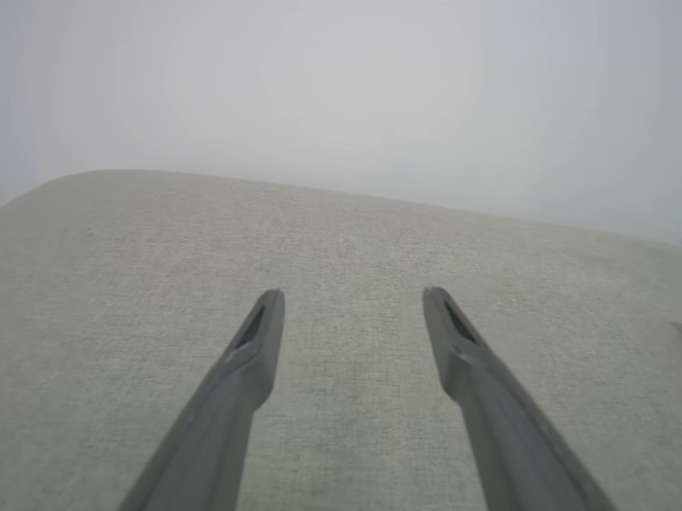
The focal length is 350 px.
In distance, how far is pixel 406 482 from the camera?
0.528ft

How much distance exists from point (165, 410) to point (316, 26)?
0.456 metres

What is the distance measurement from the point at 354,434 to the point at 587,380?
0.153 m

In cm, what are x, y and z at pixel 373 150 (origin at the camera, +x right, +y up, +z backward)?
(4.8, 16.4, -53.3)

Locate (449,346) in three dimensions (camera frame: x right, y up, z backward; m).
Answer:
(0.024, -0.021, -0.079)

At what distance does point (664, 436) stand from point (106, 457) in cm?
29.4

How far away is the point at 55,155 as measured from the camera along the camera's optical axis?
0.530 metres

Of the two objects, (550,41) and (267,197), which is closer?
(267,197)

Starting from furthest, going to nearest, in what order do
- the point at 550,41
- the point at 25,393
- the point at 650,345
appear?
1. the point at 550,41
2. the point at 650,345
3. the point at 25,393

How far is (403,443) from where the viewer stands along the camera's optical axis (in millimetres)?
173

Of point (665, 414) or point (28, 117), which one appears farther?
point (28, 117)

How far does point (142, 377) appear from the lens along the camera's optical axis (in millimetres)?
189

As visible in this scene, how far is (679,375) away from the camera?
0.730 feet

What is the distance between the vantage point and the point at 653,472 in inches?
6.80

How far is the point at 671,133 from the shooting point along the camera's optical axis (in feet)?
1.693

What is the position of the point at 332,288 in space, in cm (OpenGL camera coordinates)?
(-0.7, -2.4, -25.5)

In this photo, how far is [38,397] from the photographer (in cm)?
17.6

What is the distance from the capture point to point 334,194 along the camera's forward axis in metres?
0.392

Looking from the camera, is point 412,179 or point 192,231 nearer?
point 192,231

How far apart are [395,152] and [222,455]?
0.521 meters

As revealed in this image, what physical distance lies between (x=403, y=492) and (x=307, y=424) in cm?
5.4

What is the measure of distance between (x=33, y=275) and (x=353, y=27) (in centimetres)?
42.8

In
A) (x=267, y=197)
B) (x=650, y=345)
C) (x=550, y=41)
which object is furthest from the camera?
(x=550, y=41)
